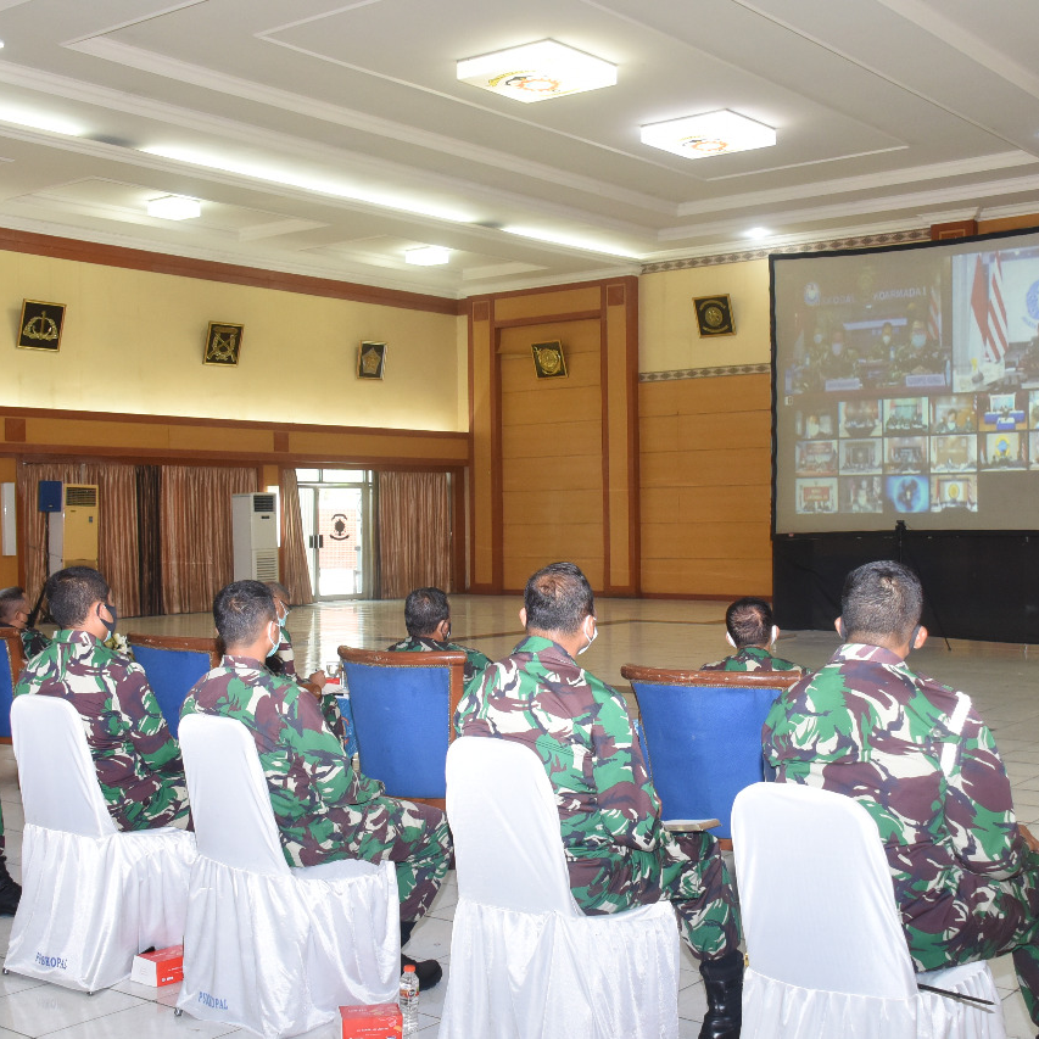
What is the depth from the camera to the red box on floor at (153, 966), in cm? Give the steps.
Opposite edges: (132, 966), (182, 966)
Physical size across the line of sight ≈ 14.5 cm
Size in pixels = 182 - 132 = 50 px
Focal length ≈ 1290 px
Distance from the camera = focal length * physical size / size in pixels = 1290 * 14.5 / 50 = 374.1 cm
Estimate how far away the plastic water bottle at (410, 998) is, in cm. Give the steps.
Opposite edges: (410, 965), (407, 1038)
Physical size across the line of sight ≈ 19.4 cm
Size in pixels = sqrt((410 - 407)^2 + (1038 - 965)^2) = 73 px
Distance from the camera = focal length * physical size / size in pixels = 1290 * 19.4 / 73 = 342.8 cm
